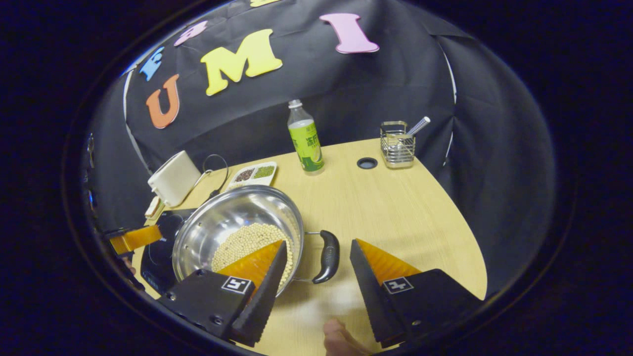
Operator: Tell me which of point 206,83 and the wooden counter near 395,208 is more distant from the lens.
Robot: point 206,83
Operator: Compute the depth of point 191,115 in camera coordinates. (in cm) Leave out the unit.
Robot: 51.7
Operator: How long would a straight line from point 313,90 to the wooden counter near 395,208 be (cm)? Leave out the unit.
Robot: 53.6
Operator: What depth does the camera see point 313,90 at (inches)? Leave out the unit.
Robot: 20.3
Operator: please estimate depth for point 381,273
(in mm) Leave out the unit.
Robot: 82
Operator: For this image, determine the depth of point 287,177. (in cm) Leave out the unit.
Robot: 44.1
